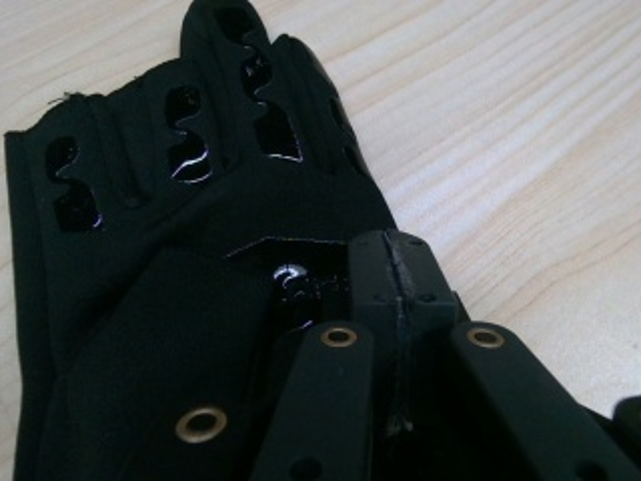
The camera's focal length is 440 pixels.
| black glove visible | yep |
